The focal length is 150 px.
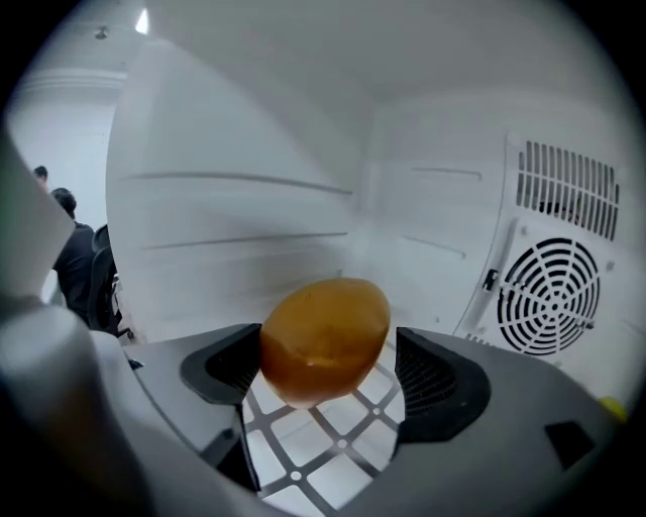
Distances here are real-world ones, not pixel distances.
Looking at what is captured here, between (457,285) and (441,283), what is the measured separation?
0.01 meters

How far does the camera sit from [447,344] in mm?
49

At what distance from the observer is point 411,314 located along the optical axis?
0.11 metres

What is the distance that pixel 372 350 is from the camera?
0.07 metres

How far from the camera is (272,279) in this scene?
0.373 ft

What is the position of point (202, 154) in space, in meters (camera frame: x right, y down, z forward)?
(-0.068, -0.056, 0.063)

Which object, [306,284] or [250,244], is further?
[306,284]

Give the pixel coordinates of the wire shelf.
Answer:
(333,435)

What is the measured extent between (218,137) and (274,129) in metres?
0.04

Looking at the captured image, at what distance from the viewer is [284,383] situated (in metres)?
0.06

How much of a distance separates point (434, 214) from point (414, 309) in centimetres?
7.5

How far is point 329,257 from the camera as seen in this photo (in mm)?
144

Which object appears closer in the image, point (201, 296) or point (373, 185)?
point (201, 296)

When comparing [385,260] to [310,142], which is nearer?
[310,142]

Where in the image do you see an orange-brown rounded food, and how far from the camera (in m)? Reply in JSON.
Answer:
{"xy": [325, 338], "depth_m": 0.061}

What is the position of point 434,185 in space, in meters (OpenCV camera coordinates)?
(0.077, -0.049, 0.087)

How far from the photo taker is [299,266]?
12.6 cm

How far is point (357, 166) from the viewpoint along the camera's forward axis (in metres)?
0.12

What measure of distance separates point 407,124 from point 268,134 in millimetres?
102
